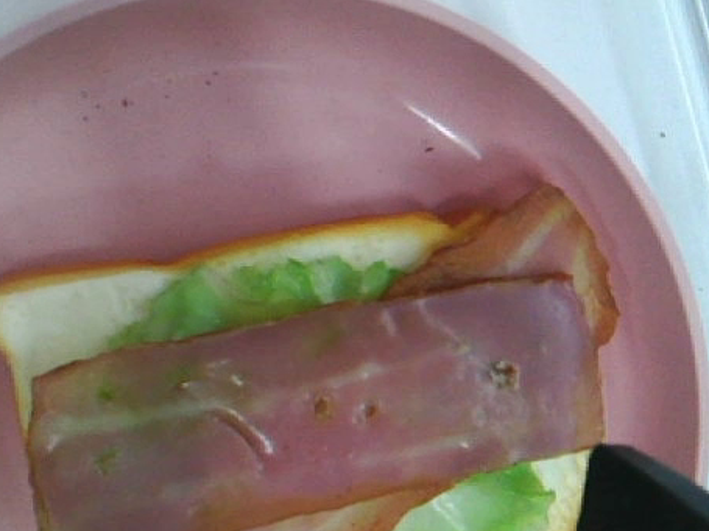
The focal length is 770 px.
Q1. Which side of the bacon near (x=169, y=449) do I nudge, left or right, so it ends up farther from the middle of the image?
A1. Right.

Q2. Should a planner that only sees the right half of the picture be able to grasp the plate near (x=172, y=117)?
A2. No.

